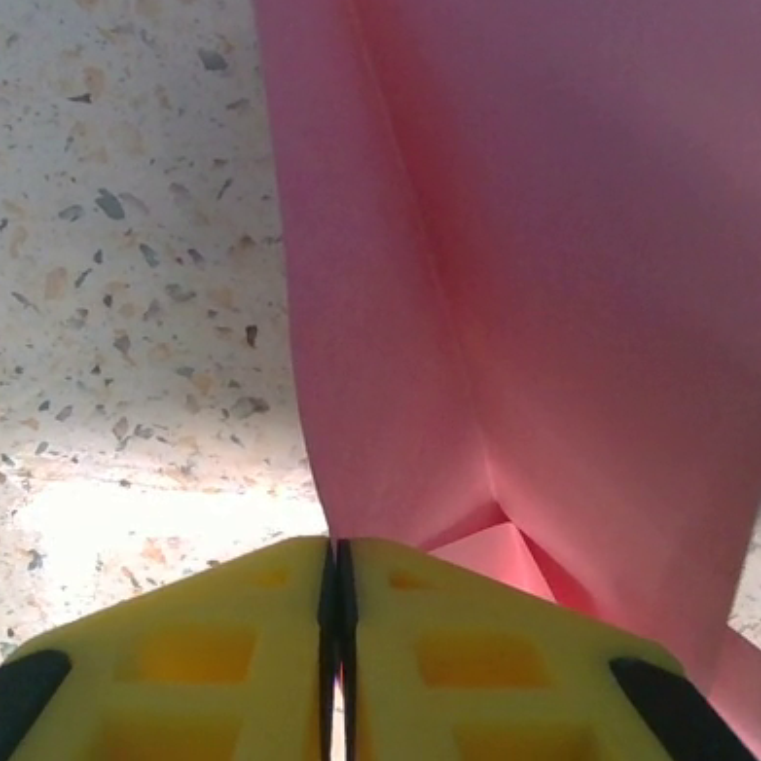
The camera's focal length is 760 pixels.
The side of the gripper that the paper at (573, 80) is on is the right.
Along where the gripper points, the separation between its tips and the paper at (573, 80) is 4.6 centimetres.
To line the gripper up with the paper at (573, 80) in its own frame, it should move 3.4 centimetres to the right and 5.0 centimetres up.
